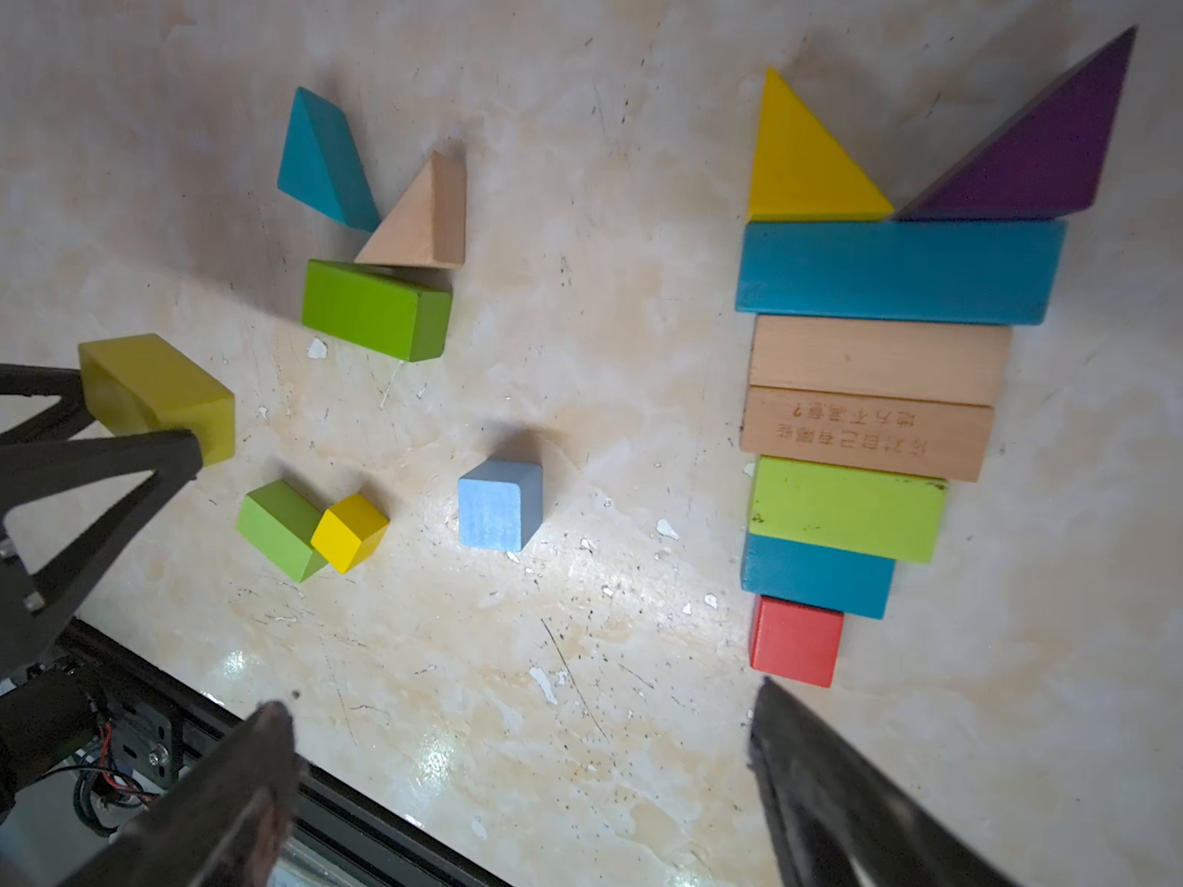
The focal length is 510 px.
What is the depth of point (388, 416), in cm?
26.9
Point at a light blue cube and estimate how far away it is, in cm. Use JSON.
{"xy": [499, 492], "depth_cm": 22.1}
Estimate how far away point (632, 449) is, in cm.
22.7
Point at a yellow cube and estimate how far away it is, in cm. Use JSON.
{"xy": [146, 391], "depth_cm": 19.3}
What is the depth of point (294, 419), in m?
0.291
